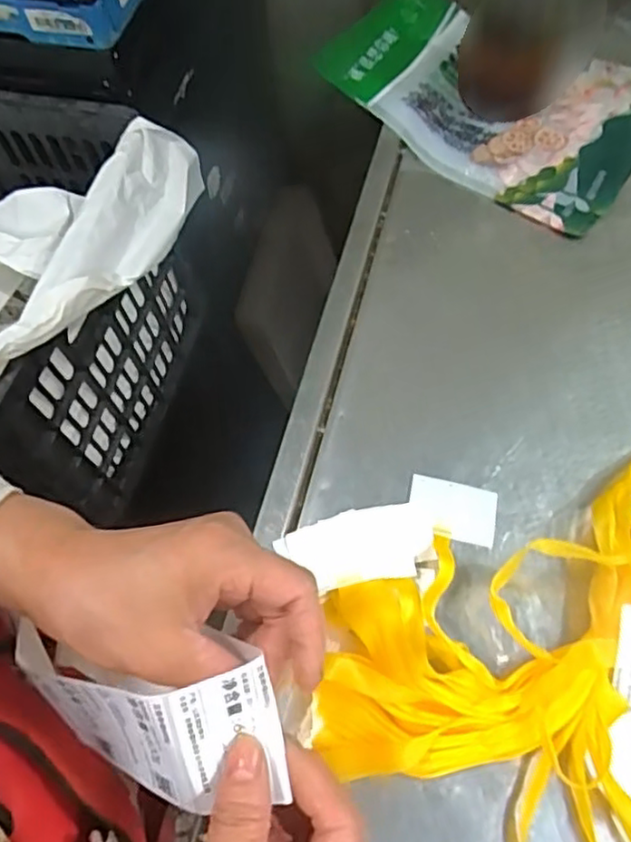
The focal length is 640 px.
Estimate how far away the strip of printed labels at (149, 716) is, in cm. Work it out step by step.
Edges: (17, 665), (270, 679)
Physical span ≈ 11.2 cm
Apparent span = √((270 − 17)² + (679 − 665)²) = 253 px
Distance from the camera = focal length × physical span / apparent span = 640 × 11.2 / 253 = 28.3 cm
